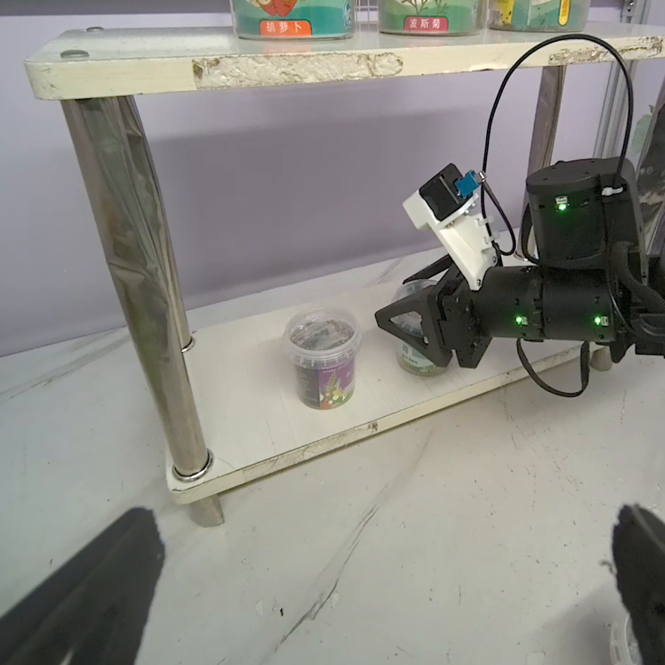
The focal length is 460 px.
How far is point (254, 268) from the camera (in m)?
0.72
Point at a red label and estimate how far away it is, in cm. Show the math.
Position in the image: (272, 27)
Opposite edges: (260, 28), (311, 28)
Size in pixels = 311 - 260 = 51 px
True size ≈ 3.2 cm
Depth = focal length · true size / size in pixels = 460 · 3.2 / 51 = 28.9 cm
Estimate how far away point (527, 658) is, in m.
0.32
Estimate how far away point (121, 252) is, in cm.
26.7
